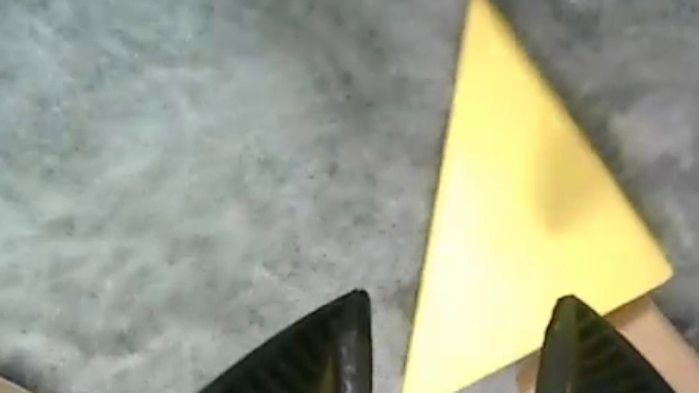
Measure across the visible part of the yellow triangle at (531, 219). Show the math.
Actual span ≈ 4.6 cm
Edges: (435, 203), (654, 240)
Span in pixels = √((654 - 435)² + (240 - 203)²) = 222 px
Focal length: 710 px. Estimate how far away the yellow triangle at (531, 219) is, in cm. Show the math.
Depth = focal length · actual span / span in pixels = 710 · 4.6 / 222 = 14.7 cm
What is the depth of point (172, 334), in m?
0.163
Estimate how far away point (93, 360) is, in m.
0.167
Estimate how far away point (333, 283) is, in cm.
15.7
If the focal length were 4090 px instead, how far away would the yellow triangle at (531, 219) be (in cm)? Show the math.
Depth = focal length · actual span / span in pixels = 4090 · 4.6 / 222 = 84.7 cm
